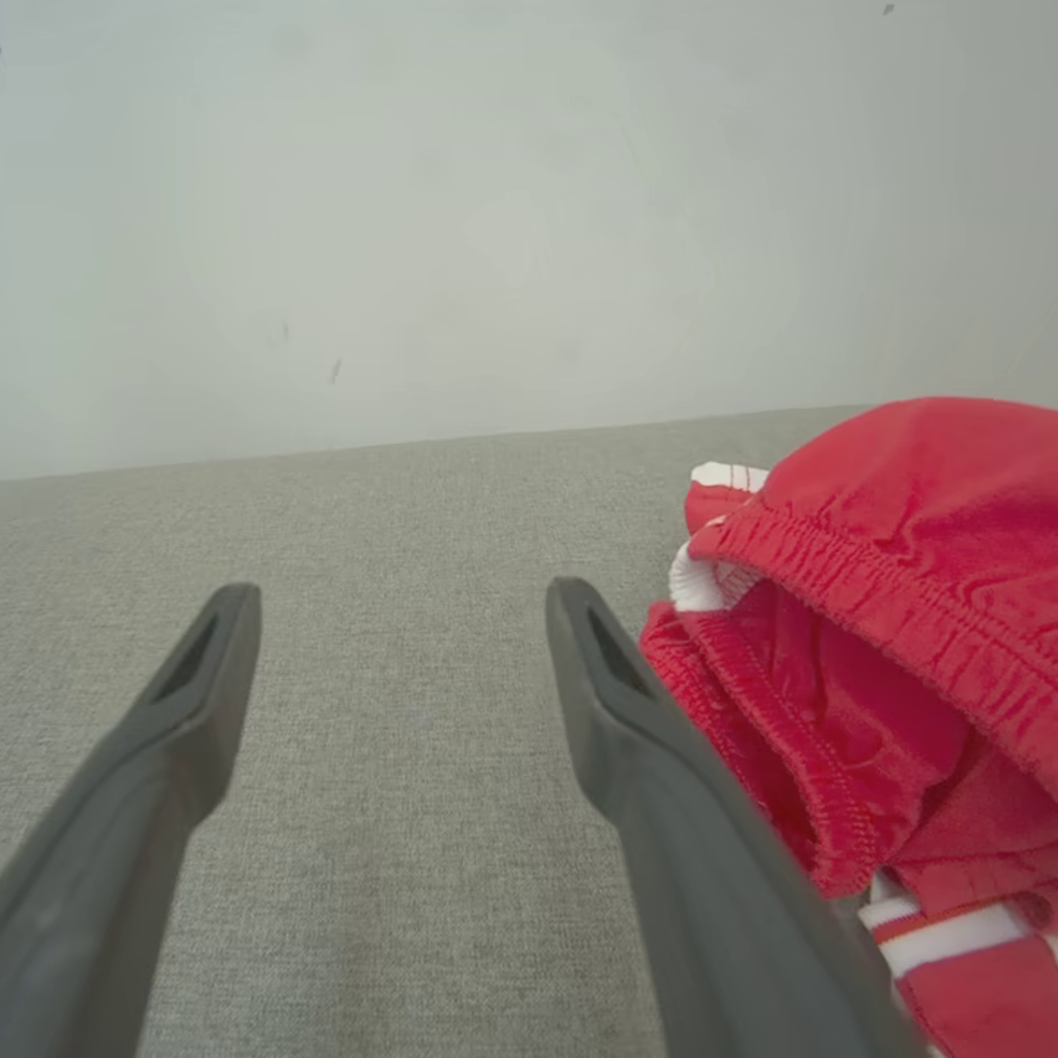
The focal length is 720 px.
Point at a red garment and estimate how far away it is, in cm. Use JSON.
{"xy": [1020, 692], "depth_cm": 12.4}
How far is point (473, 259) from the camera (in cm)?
51.4
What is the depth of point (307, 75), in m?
0.461
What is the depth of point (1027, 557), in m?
0.140
